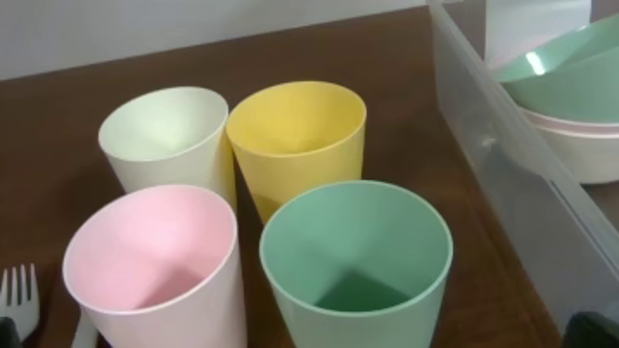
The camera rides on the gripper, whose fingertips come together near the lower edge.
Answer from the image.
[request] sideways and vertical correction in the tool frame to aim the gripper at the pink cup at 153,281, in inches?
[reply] 2.9 in left; 4.6 in down
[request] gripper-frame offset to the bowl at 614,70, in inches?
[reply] 6.6 in right; 0.8 in down; 8.4 in forward
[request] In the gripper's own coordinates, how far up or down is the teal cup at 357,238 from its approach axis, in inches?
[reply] 3.3 in down
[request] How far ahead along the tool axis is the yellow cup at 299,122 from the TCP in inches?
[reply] 9.7 in
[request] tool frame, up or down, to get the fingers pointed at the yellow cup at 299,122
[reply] down
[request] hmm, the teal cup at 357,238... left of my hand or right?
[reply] right
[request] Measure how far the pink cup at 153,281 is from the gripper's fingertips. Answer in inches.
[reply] 8.2 in
